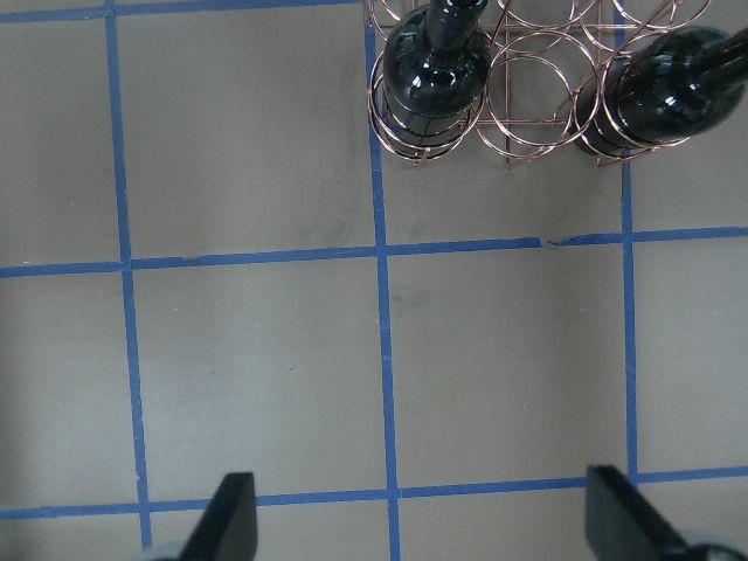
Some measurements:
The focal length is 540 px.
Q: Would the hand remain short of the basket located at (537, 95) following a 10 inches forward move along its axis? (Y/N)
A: Y.
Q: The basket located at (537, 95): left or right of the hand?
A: Right, judging by the image.
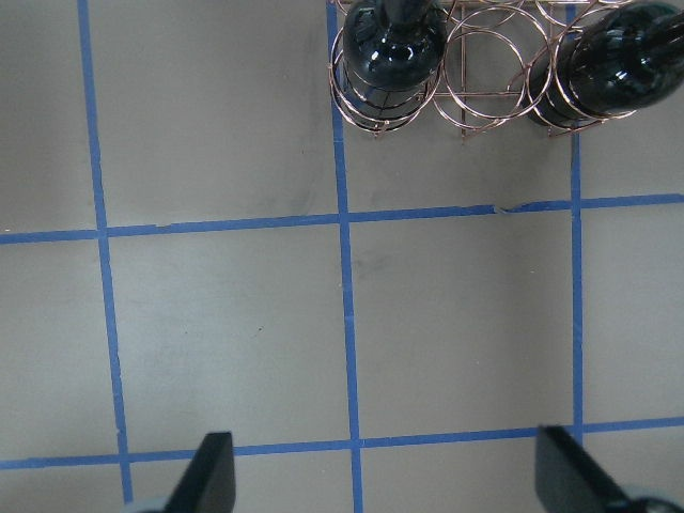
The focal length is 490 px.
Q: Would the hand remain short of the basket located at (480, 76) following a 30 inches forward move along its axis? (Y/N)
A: N.
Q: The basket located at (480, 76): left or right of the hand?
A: Right, judging by the image.
